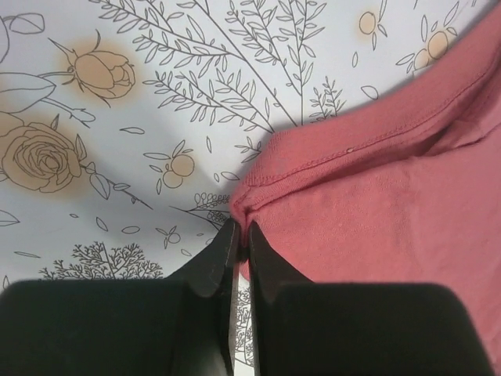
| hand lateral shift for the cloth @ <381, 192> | 7.1 cm to the right. |
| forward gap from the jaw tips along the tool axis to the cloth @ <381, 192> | 1.8 cm. |
